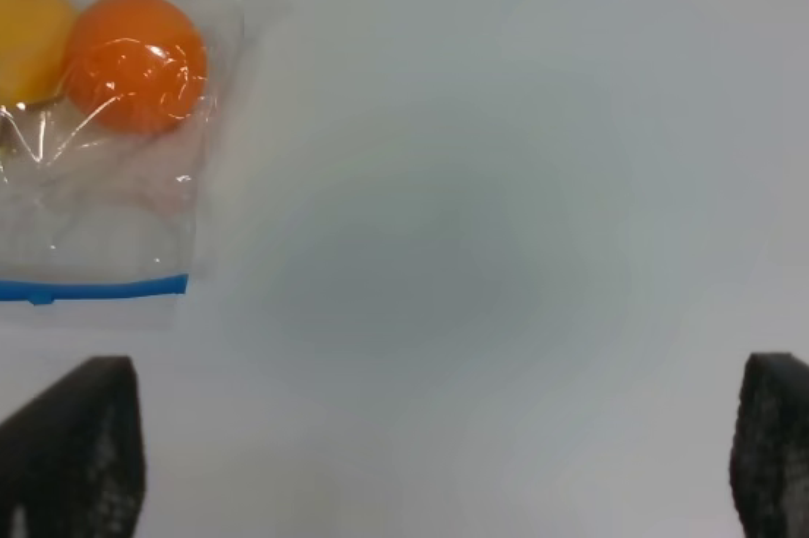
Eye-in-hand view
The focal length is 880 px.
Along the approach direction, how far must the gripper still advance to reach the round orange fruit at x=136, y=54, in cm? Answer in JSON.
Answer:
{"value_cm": 36.4}
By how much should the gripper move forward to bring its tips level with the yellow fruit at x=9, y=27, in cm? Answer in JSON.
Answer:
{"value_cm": 37.4}
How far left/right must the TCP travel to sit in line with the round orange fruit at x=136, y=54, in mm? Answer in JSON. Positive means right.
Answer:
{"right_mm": -146}
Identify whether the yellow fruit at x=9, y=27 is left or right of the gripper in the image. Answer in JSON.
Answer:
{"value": "left"}
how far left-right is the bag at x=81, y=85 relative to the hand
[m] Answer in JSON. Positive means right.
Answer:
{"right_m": -0.177}
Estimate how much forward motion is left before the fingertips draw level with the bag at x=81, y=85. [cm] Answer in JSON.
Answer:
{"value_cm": 36.4}
